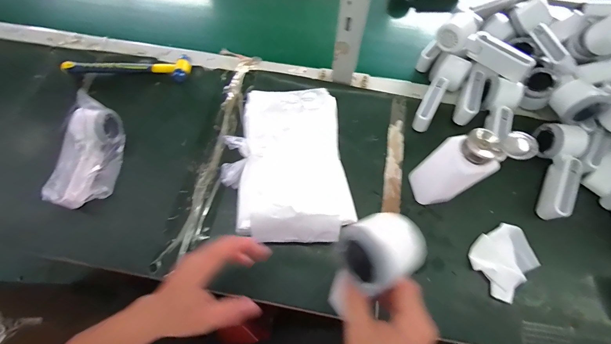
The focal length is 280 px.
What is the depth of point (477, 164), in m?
0.372
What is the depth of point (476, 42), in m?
0.491
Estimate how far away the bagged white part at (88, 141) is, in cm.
47.4
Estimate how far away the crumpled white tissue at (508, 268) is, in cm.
43.3
